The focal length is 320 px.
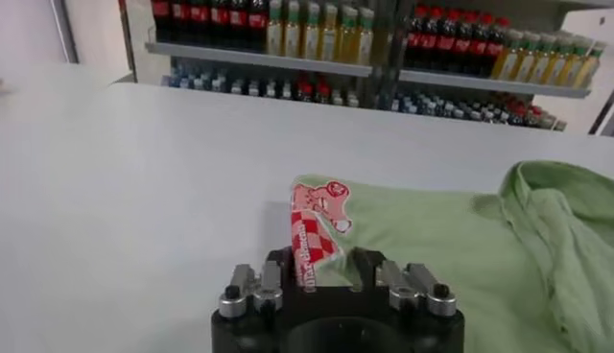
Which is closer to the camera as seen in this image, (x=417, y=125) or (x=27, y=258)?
(x=27, y=258)

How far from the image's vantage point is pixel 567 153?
1.601ft

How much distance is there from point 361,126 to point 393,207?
21.6 centimetres

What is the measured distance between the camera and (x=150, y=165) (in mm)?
318

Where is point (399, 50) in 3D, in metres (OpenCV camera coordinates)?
(0.341, -0.484, 1.163)

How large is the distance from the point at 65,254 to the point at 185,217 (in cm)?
8.2

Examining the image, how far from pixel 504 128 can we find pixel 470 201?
32.4 cm

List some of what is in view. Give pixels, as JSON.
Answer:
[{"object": "printed fabric", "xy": [315, 225]}]

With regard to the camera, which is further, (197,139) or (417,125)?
(417,125)

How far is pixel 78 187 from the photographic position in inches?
10.80

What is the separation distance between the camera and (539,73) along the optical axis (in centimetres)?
134.3

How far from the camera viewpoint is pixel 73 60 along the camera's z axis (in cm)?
185.0

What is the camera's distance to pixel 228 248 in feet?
0.775

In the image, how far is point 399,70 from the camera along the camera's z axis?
1208 mm

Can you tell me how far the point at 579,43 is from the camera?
4.330ft

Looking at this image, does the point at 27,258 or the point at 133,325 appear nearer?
the point at 133,325

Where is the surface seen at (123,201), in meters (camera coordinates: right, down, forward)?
(-0.155, 0.017, 0.266)

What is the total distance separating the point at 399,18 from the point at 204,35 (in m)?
0.738
